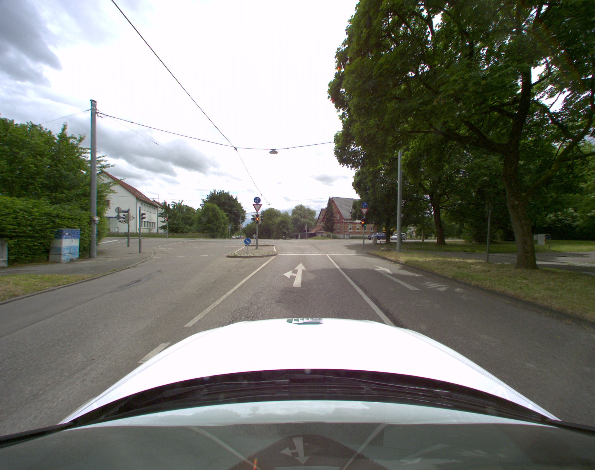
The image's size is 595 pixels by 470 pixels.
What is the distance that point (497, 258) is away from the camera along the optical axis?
12.4m

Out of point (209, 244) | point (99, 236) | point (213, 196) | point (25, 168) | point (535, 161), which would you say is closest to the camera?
point (25, 168)

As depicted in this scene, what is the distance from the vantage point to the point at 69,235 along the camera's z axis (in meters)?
11.1

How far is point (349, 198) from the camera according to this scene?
5943 cm

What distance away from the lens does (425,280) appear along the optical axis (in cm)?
743

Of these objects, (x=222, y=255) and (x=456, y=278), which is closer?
(x=456, y=278)

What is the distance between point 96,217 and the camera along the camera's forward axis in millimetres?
13290

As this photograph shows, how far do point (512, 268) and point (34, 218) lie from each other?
19.2 m

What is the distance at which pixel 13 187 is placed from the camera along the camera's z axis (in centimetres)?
1069

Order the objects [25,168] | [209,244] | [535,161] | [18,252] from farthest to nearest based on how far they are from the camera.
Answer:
[209,244] → [535,161] → [25,168] → [18,252]

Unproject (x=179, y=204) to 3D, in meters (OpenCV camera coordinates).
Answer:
(-25.59, -5.97, 46.79)

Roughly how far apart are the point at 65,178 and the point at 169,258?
22.3ft

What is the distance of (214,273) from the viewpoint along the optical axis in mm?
8367

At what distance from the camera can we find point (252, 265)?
1003 centimetres

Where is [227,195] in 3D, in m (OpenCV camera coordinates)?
(-21.93, -11.11, 65.76)

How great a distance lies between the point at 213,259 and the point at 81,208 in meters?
8.77

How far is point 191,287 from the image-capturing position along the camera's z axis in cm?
620

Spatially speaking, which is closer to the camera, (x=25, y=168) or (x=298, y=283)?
(x=298, y=283)

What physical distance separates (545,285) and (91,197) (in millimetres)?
20239

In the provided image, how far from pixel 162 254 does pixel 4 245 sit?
24.4ft

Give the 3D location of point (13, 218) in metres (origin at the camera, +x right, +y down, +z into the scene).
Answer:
(-11.44, -0.60, 8.84)

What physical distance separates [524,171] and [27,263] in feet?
102

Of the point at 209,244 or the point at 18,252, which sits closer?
the point at 18,252
